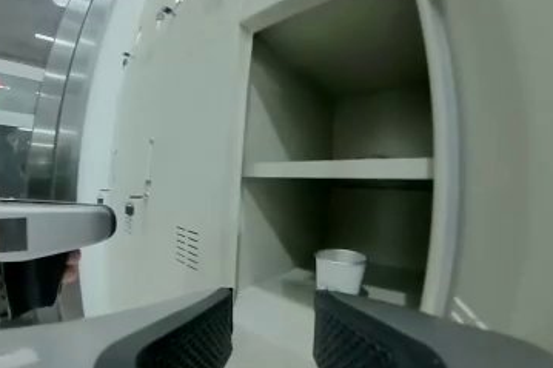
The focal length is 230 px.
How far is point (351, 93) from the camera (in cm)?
58.8
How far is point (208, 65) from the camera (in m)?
0.352
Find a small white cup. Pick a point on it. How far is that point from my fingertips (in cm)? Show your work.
Where the fingertips would meet: pixel (264, 290), depth ~ 10.7 cm
Small white cup: pixel (342, 268), depth ~ 29.1 cm
Forward = object depth - fingertip depth = 29.1 - 10.7 = 18.4 cm
Right of the fingertips ~ 9.1 cm
Down from the fingertips ~ 6.3 cm
Straight-line distance = sqrt(forward**2 + right**2 + down**2) = sqrt(18.4**2 + 9.1**2 + 6.3**2) = 21.5 cm
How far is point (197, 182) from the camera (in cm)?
34.5
